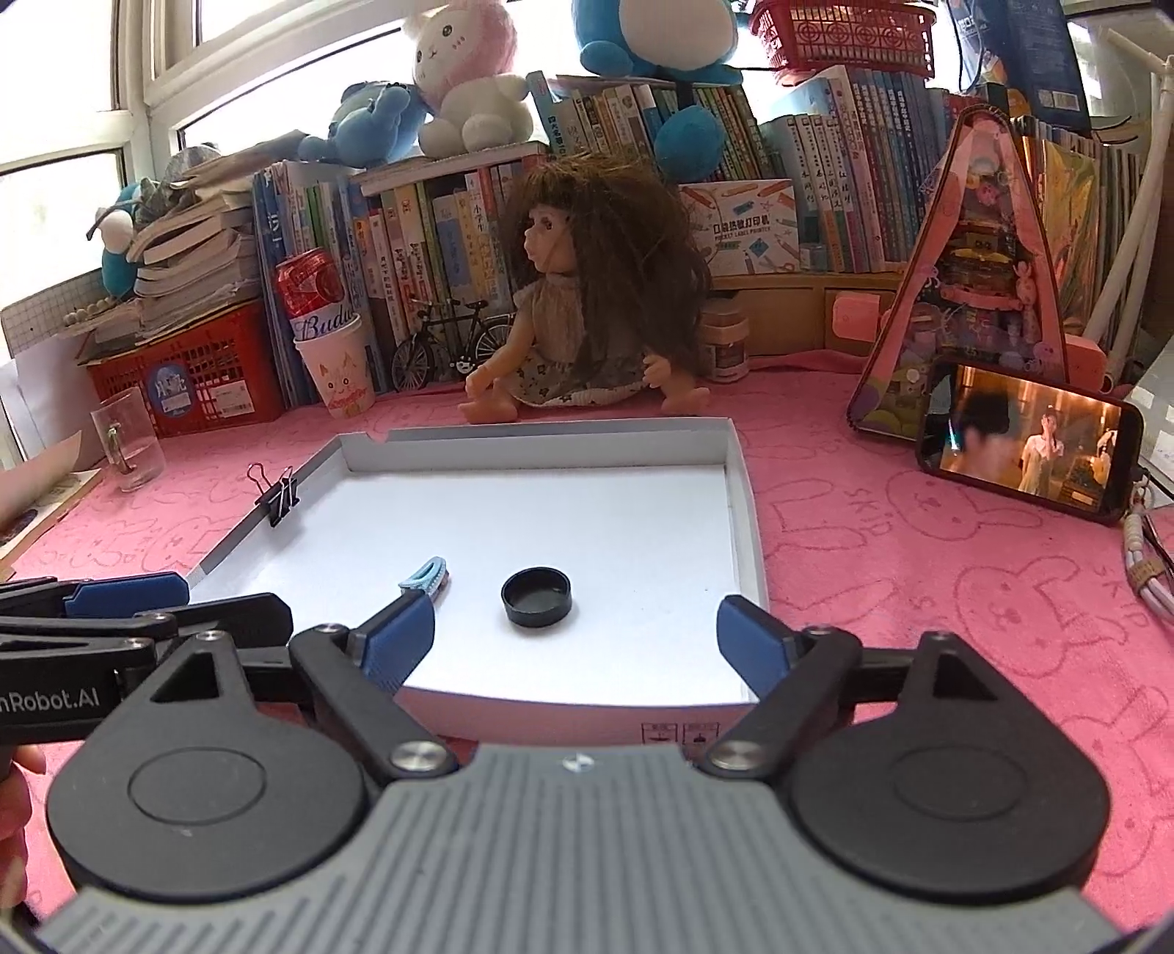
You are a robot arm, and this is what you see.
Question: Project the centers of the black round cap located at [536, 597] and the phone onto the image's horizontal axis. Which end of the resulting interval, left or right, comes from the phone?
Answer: right

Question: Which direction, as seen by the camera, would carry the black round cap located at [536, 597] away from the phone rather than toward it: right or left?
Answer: left

